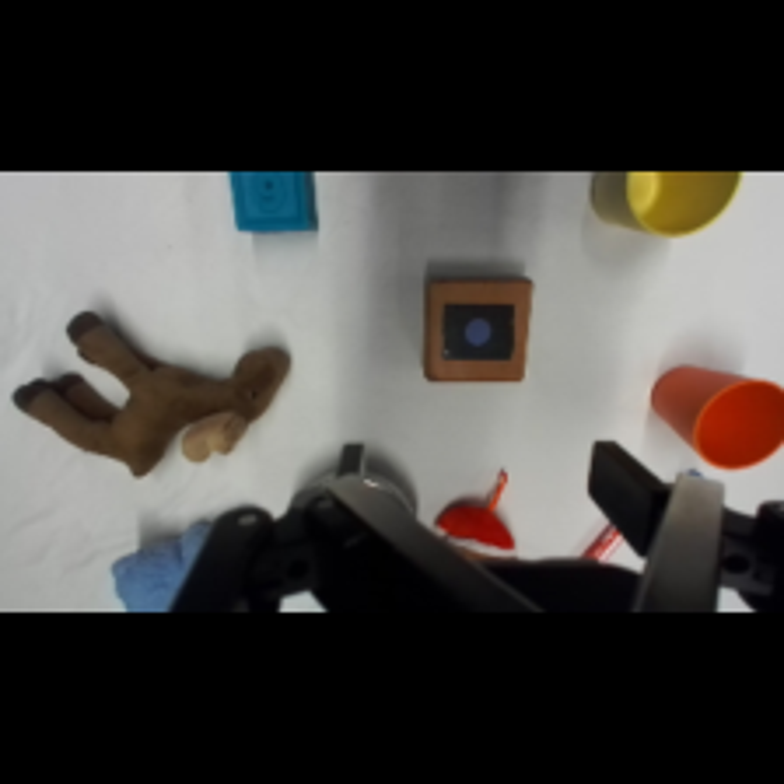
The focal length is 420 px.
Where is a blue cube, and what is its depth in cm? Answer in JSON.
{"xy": [274, 201], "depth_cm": 32.1}
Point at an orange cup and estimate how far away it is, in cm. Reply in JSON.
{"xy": [722, 418], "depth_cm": 39.8}
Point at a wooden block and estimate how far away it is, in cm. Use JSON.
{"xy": [477, 327], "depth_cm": 36.1}
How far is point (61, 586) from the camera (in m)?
0.485
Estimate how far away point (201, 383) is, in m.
0.378
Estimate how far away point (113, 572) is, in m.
0.450
